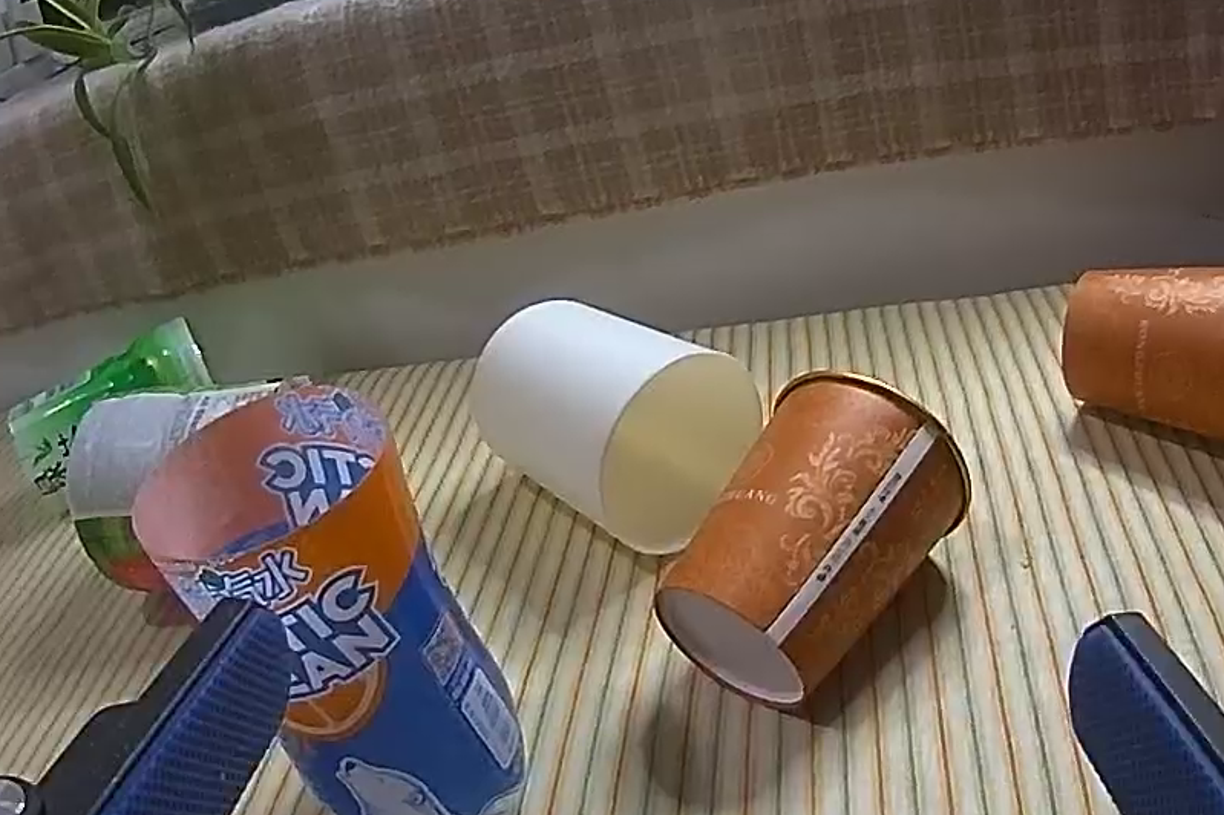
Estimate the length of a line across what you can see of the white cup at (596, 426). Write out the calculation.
Real size: about 6.8 cm
Edge pixels: (552, 494), (660, 331)
Size in pixels = sqrt((660 - 552)^2 + (494 - 331)^2) = 196 px
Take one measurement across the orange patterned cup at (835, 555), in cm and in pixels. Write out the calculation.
Real size: about 6.1 cm
Edge pixels: (726, 482), (898, 597)
Size in pixels = sqrt((898 - 726)^2 + (597 - 482)^2) = 207 px
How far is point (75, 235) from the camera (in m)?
0.482
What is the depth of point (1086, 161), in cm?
44.8
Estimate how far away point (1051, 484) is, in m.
0.324
